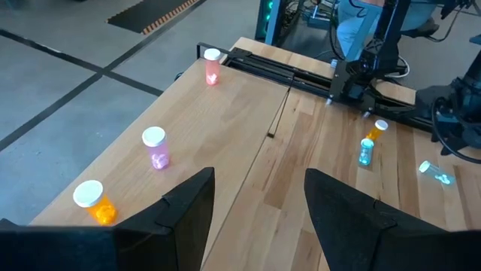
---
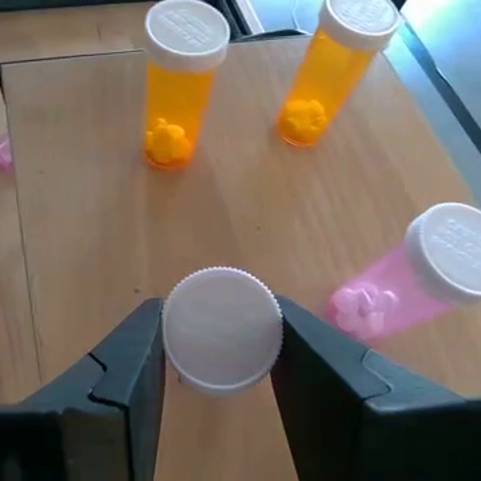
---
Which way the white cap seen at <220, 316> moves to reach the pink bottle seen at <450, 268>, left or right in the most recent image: right.
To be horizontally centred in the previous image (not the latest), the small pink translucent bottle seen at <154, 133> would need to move right.
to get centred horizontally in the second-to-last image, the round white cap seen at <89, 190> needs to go right.
